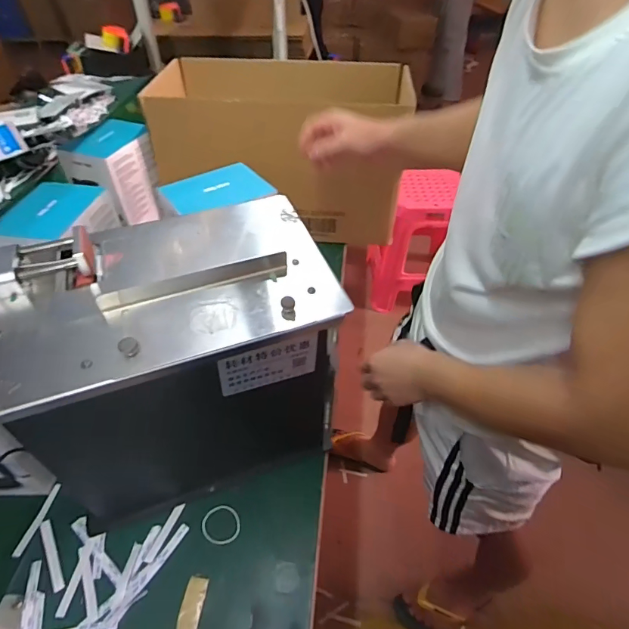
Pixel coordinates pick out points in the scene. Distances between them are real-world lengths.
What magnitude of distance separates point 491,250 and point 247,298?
10.03 inches

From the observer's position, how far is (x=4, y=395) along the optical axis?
1.125ft

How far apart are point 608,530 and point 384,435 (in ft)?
2.083

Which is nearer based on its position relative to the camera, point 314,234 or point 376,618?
point 314,234

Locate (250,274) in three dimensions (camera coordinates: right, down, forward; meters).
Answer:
(-0.063, -0.040, 0.432)

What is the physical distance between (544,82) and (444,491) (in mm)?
568

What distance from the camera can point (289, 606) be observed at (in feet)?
1.619

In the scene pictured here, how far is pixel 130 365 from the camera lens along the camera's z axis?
36.3 centimetres

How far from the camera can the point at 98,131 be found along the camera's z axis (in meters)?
0.844

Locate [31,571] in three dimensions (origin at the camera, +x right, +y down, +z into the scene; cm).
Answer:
(-33.2, 30.2, 51.3)

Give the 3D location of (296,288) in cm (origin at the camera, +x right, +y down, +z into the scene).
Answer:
(-1.7, -2.5, 42.5)

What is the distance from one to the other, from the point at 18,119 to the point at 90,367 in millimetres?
1453

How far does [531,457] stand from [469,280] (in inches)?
10.62

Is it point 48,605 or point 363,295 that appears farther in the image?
point 363,295

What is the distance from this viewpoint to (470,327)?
565 mm

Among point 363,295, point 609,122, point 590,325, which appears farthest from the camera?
point 363,295

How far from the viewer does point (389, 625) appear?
1.099 m

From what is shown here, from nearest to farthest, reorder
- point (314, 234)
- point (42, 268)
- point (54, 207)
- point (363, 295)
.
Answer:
point (42, 268)
point (54, 207)
point (314, 234)
point (363, 295)

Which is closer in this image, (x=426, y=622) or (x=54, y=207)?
(x=54, y=207)

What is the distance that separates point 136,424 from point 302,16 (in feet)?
6.574

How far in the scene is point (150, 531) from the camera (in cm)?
54.3

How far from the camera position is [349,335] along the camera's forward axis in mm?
1916

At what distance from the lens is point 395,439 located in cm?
133.3
